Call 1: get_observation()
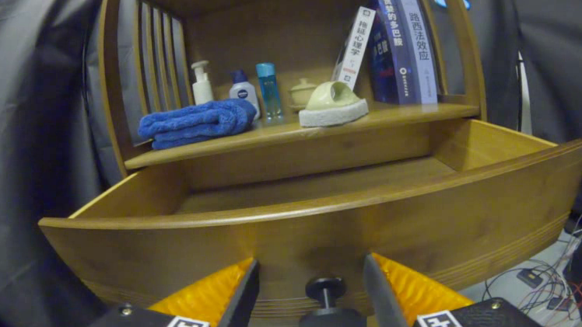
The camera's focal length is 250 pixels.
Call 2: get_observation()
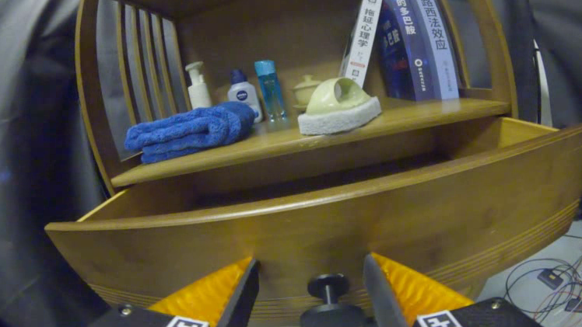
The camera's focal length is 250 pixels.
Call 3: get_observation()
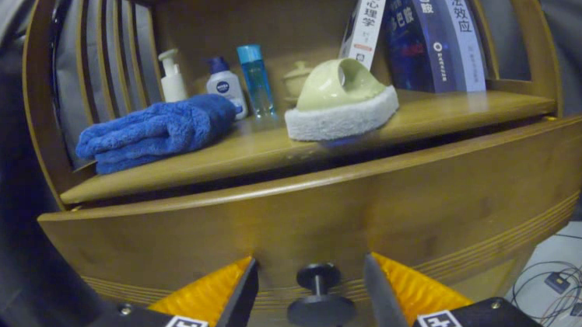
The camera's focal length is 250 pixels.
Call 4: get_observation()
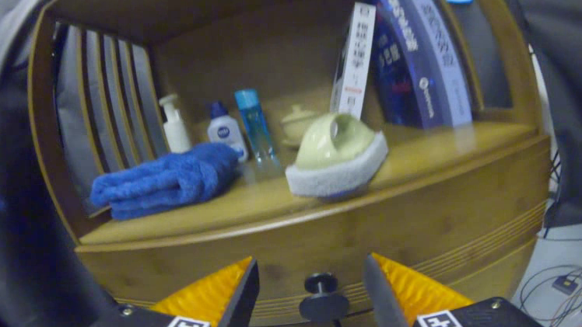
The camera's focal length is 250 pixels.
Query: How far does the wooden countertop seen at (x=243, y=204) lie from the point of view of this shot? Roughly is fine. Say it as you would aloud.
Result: Twenty-two centimetres.
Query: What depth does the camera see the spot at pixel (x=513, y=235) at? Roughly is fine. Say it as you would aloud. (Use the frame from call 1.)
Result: Fourteen centimetres.
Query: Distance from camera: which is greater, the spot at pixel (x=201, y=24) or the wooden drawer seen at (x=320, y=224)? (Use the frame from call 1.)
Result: The spot at pixel (x=201, y=24).
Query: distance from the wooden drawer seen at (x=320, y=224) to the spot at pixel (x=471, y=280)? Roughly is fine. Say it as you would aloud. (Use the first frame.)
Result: Fifteen centimetres.
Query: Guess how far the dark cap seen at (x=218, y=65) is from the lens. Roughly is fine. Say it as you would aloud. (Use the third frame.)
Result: Forty-one centimetres.
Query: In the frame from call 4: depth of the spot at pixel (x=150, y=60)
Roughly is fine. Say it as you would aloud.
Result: Forty-eight centimetres.
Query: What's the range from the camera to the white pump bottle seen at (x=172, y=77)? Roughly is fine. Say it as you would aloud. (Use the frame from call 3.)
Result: Forty-one centimetres.
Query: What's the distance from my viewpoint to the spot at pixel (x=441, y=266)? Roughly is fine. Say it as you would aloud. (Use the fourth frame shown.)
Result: Eighteen centimetres.
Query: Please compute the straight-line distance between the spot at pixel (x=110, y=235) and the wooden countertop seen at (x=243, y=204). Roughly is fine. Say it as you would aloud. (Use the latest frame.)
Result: Seventeen centimetres.
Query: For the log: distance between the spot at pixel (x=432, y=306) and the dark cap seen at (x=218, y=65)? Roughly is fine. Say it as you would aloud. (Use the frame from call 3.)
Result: Forty-seven centimetres.
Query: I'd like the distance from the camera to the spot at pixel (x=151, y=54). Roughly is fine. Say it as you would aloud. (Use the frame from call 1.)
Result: Forty-one centimetres.
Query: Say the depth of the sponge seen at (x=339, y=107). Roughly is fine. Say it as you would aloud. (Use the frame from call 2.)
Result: Twenty-four centimetres.
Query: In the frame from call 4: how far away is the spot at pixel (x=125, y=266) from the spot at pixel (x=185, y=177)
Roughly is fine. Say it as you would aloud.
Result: Thirteen centimetres.
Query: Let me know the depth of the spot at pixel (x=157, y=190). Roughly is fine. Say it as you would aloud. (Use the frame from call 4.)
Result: Twenty-five centimetres.
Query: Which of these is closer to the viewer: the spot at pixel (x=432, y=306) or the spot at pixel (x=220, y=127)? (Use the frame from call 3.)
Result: The spot at pixel (x=432, y=306).
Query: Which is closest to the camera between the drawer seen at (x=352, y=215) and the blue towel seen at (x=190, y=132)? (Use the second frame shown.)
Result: The drawer.
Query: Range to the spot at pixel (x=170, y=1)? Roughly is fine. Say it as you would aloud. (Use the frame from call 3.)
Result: Forty-one centimetres.
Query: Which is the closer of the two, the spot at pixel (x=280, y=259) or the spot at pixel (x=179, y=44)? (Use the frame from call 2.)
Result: The spot at pixel (x=280, y=259).
